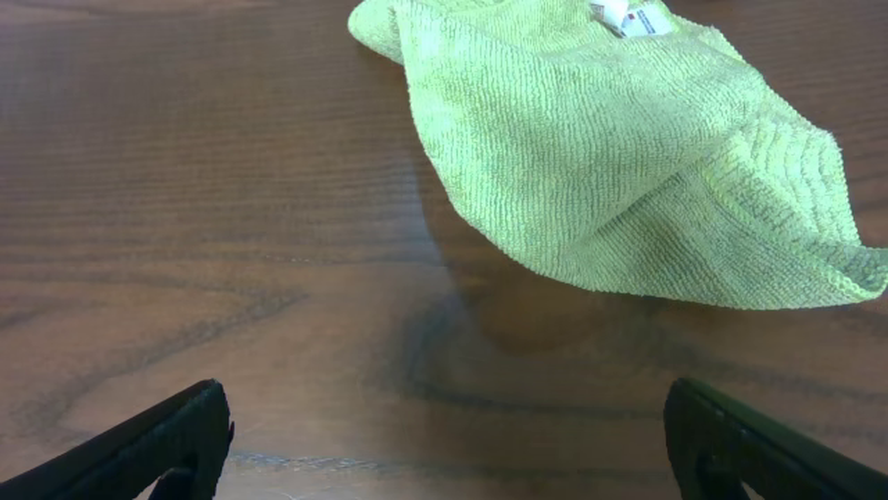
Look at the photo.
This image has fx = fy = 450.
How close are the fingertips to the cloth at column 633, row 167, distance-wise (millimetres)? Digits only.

108

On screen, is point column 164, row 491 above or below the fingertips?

below

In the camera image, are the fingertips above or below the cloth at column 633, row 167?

below

